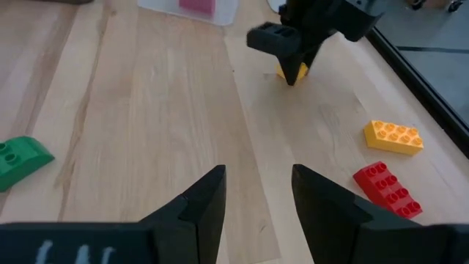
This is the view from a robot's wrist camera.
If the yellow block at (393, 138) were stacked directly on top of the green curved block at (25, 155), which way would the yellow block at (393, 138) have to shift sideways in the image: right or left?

left

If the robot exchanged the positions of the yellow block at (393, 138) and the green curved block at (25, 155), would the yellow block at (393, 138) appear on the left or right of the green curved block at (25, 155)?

left

